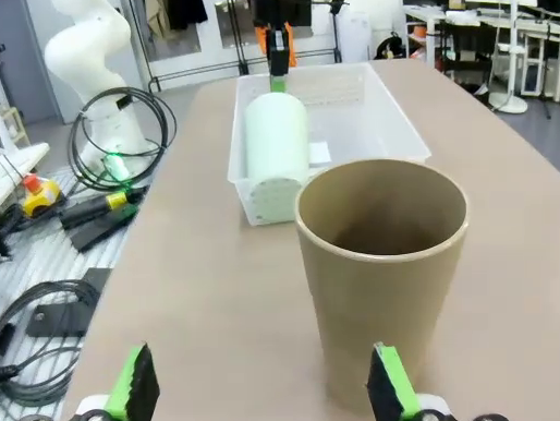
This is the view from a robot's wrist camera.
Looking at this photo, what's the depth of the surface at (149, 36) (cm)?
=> 366.2 cm
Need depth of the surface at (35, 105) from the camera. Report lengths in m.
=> 4.105 m
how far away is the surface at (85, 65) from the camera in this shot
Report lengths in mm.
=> 714 mm
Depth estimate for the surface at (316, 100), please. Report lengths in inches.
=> 25.0 in
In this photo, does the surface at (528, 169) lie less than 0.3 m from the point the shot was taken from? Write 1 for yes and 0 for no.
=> 0
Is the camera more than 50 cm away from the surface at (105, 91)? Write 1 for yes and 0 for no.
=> 1
